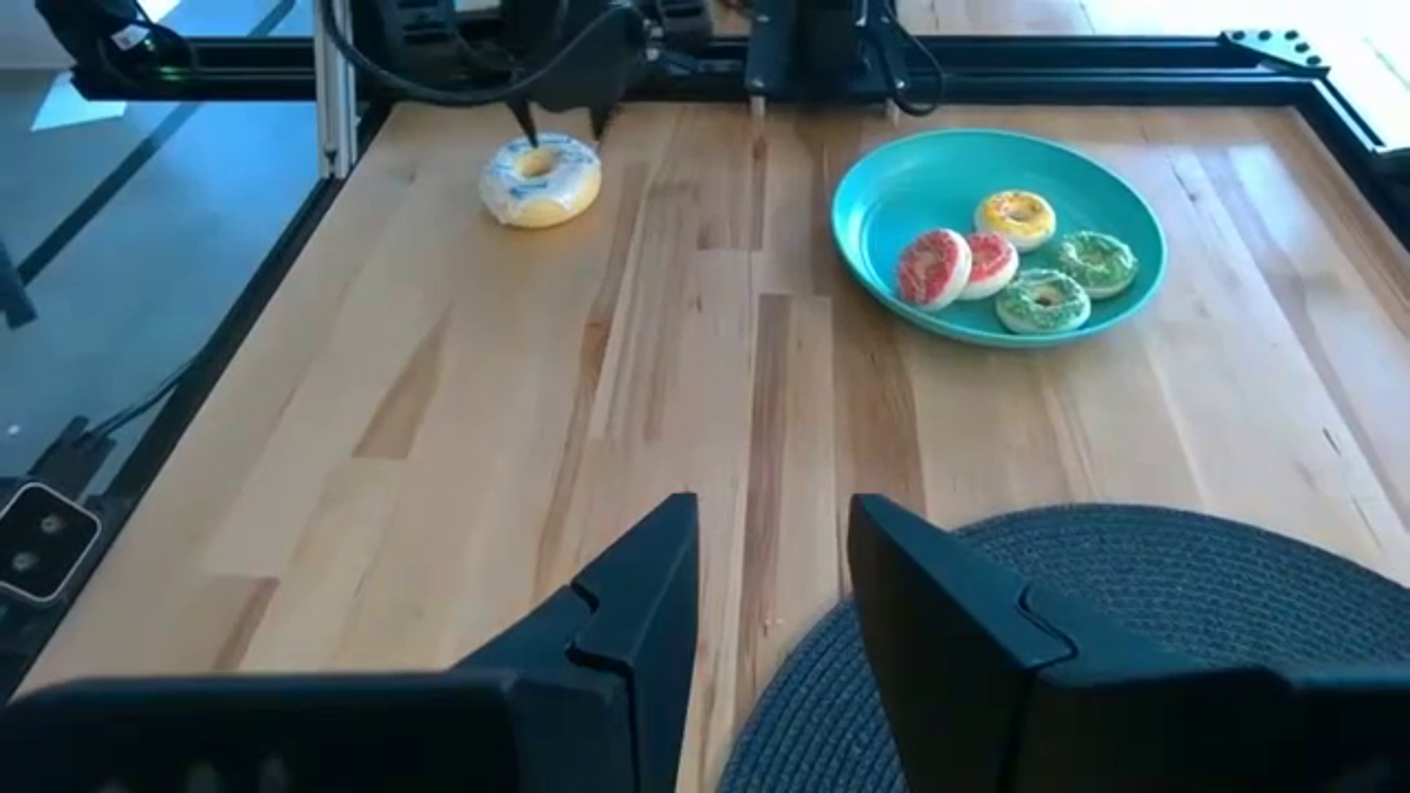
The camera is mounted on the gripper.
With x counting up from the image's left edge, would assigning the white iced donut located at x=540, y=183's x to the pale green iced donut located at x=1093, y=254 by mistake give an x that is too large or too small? Too small
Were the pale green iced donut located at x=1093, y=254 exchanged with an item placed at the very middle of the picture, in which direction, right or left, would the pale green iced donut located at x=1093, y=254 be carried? Left
